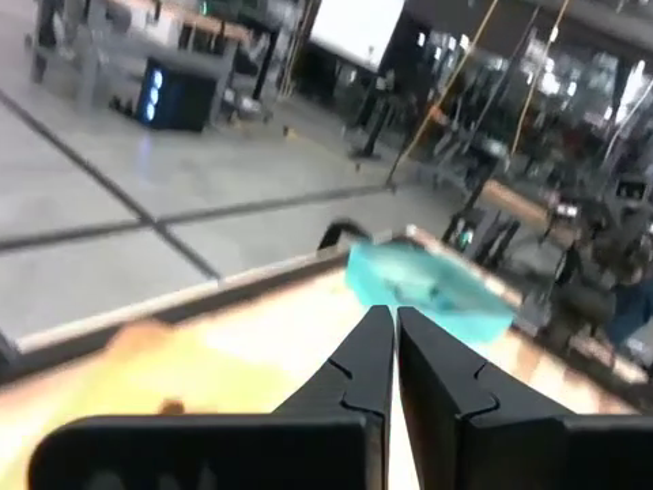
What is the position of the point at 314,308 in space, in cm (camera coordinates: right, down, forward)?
(-1.6, 9.2, 64.0)

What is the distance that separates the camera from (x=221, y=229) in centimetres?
245.5

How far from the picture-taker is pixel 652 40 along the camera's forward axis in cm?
380.9

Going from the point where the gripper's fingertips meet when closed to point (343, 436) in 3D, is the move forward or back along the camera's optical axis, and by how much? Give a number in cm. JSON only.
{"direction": "back", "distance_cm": 7.4}

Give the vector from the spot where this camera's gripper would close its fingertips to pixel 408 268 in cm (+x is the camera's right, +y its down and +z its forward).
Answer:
(13.7, 2.4, 70.5)

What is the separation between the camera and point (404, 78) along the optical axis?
15.455 ft

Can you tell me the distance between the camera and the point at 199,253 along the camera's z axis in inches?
85.52

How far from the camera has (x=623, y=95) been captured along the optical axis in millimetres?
3989

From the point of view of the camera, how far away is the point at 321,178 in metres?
3.879

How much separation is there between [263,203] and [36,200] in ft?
4.194

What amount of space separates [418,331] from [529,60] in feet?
16.377

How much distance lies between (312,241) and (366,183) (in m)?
1.675

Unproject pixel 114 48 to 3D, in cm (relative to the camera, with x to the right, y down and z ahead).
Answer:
(-142.0, -132.4, 304.2)

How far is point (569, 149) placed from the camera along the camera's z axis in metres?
4.288

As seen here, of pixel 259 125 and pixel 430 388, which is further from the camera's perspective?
pixel 259 125

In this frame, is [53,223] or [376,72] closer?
[53,223]

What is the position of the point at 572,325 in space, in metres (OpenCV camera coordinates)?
(0.449, 0.148, 0.774)

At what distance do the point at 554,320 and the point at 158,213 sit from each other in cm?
205.4

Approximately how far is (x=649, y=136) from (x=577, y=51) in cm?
132.0

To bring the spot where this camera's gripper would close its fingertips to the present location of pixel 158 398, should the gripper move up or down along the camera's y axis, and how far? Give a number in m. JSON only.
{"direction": "down", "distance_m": 0.119}

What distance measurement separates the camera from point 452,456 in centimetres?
6.3

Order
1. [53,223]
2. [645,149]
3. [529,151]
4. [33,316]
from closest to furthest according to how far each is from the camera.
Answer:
[33,316], [53,223], [645,149], [529,151]

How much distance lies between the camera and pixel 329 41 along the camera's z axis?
5.015 meters

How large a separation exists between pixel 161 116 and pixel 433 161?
9.998 ft

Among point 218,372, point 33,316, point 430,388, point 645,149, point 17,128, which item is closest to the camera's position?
point 430,388

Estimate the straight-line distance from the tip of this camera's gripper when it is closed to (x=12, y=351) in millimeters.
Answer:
381

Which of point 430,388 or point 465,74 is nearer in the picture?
point 430,388
